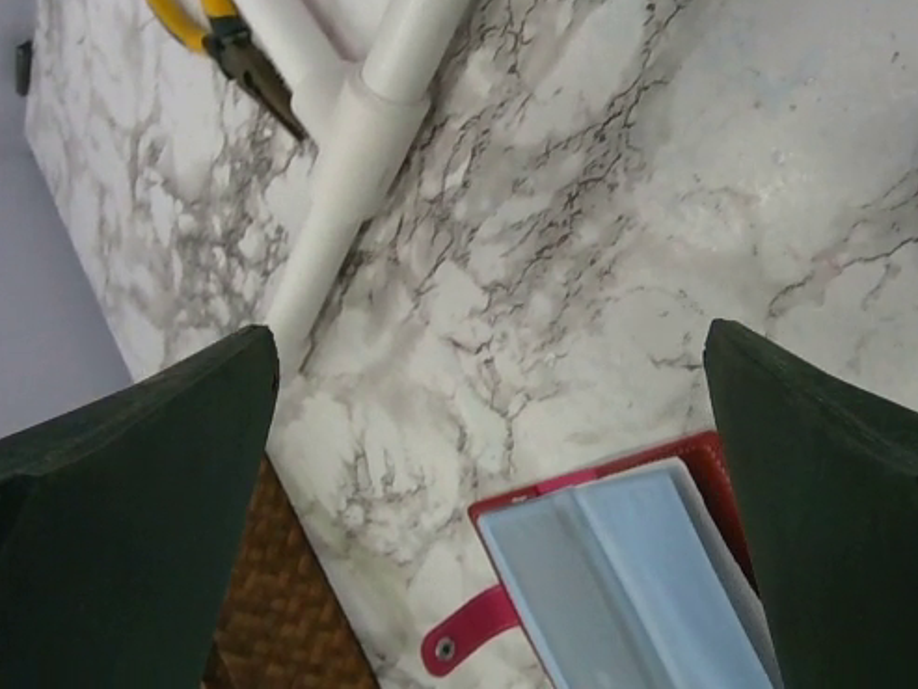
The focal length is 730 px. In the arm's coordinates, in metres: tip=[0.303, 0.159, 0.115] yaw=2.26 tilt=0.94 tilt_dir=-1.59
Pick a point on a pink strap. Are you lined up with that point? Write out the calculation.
Pink strap: at (486, 615)
Where the gripper would land if lowered straight down: (741, 237)
Offset right in the picture ≈ -0.108 m
Offset up in the picture ≈ -0.211 m
Picture right, in the arm's axes = (cos(yaw), sin(yaw)) = (cos(2.26), sin(2.26)) = (-0.636, 0.772)
Picture up, in the arm's axes = (-sin(yaw), cos(yaw)) = (-0.772, -0.636)
Move = offset right × picture right + offset up × picture up = -0.108 × (-0.636, 0.772) + (-0.211) × (-0.772, -0.636) = (0.232, 0.051) m
Target = tip + move = (0.303, 0.159) + (0.232, 0.051) = (0.535, 0.210) m
Length of the move = √(0.232² + 0.051²) = 0.238 m
Lined up (within 0.02 m)? 0.238 ≥ 0.02, so no
